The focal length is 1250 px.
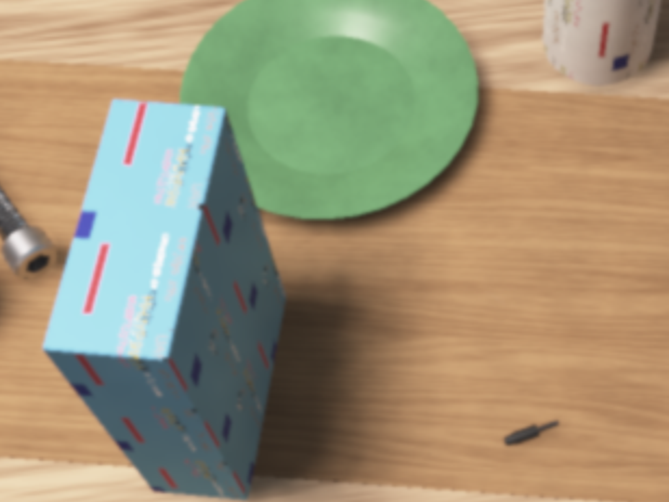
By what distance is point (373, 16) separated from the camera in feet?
3.005

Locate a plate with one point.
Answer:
(336, 91)

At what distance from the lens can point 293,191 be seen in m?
0.849

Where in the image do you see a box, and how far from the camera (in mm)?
(172, 299), 589 mm

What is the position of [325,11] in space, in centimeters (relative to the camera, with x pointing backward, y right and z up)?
(-92.2, -0.6, 17.5)

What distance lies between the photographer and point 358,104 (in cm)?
88.8

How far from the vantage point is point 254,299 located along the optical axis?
736mm

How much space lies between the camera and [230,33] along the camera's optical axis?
0.914 m

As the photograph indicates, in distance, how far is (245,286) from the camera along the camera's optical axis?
71.2 cm

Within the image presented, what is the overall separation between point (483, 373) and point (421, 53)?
0.249 m

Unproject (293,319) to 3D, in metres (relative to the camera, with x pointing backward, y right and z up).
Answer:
(-0.818, -0.026, -0.044)

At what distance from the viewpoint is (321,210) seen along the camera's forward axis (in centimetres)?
83.3

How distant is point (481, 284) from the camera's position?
0.815m
